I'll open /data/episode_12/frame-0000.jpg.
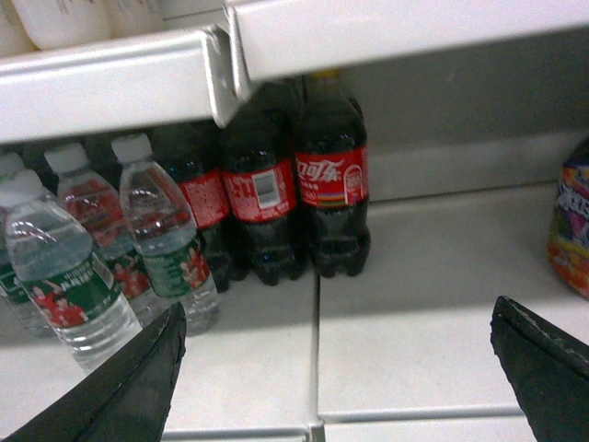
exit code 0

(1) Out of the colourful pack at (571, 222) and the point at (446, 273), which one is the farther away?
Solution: The point at (446, 273) is the farther one.
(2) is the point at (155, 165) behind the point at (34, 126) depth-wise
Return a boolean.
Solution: True
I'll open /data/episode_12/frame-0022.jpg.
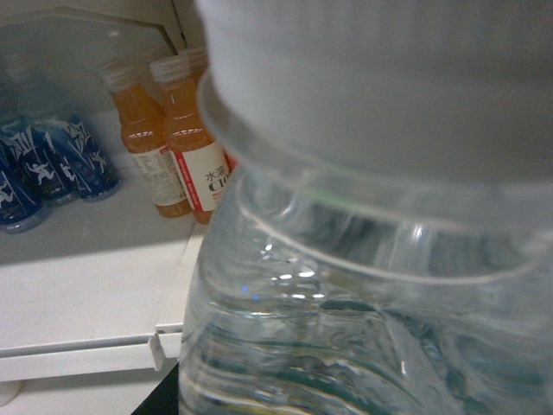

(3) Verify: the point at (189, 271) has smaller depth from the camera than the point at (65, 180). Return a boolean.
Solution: True
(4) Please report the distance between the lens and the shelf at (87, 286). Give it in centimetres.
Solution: About 41.2 cm.
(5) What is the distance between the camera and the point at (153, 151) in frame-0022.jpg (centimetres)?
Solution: It's about 43.0 cm away.
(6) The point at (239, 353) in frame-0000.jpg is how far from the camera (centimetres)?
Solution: 38.6 cm from the camera.
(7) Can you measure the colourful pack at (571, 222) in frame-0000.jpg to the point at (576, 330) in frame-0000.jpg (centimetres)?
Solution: About 10.2 cm apart.
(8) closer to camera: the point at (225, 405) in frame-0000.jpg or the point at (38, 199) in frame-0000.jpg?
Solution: Going with the point at (38, 199) in frame-0000.jpg.
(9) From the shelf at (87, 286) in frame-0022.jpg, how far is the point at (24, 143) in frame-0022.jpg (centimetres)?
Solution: I get 27.1 cm.
